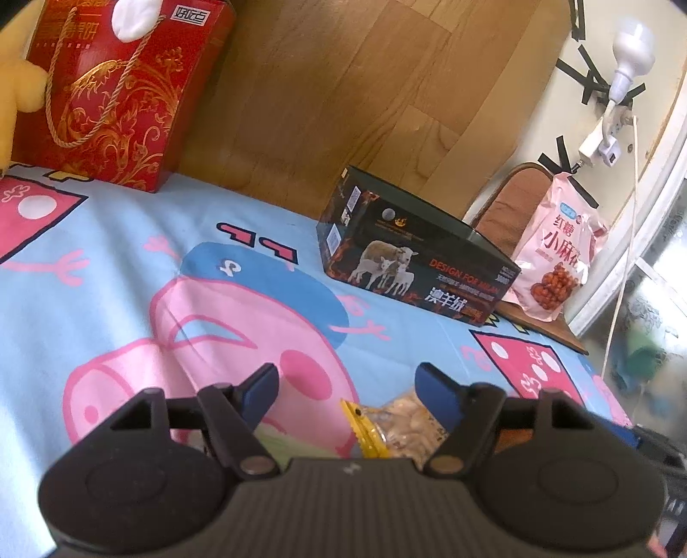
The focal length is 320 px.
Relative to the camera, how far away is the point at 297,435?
14.0 cm

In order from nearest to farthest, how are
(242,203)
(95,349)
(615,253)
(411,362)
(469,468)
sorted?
(469,468) → (95,349) → (411,362) → (242,203) → (615,253)

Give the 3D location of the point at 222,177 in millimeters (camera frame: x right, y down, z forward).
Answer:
(-160, -145, 355)

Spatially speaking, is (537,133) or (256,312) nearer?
(256,312)

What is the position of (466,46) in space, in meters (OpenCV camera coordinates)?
(0.144, -0.312, 0.292)

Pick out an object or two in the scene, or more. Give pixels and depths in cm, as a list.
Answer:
- dark sheep-printed box (412, 253): 27.6 cm
- brown chair (511, 206): 45.8 cm
- cartoon bedsheet (129, 258): 16.8 cm
- pink snack bag (554, 253): 41.9 cm
- red gift bag (125, 86): 17.8 cm
- wooden headboard (344, 86): 32.2 cm

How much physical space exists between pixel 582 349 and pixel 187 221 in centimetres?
65.7

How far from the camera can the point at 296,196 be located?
0.398 m

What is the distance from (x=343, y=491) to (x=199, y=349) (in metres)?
0.125

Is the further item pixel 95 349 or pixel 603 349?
pixel 603 349

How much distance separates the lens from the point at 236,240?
25.1 centimetres

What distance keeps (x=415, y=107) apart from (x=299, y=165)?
0.543ft

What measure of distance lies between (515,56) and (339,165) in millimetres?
299

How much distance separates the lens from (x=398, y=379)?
20.8 centimetres

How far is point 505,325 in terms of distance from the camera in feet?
1.286

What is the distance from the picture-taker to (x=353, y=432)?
0.511 feet

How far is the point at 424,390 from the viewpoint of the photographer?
0.127 metres

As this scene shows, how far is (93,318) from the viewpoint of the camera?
124 mm
